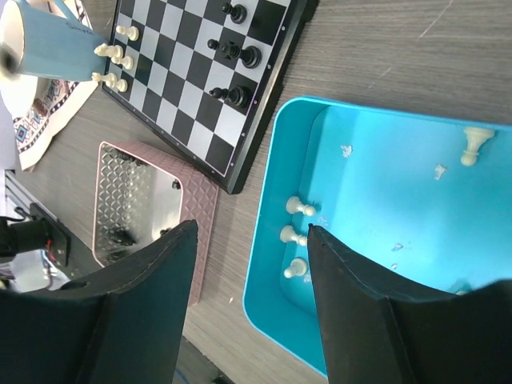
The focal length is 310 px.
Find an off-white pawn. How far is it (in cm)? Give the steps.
Pixel: (294, 206)
Edges: (286, 204), (313, 207)
Apparent size = sqrt((313 - 286)^2 + (207 - 204)^2) = 27 px
True size: about 2.3 cm
Distance from the camera = focal length * true size / apparent size = 310 * 2.3 / 27 = 26.4 cm
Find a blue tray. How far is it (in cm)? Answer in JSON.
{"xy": [440, 232], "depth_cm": 21.3}
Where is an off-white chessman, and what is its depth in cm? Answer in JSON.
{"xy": [110, 51], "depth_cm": 39.1}
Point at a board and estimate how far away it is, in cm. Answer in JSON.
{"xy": [216, 134], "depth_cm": 31.4}
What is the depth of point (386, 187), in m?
0.232
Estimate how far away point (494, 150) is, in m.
0.190
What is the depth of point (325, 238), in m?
0.121
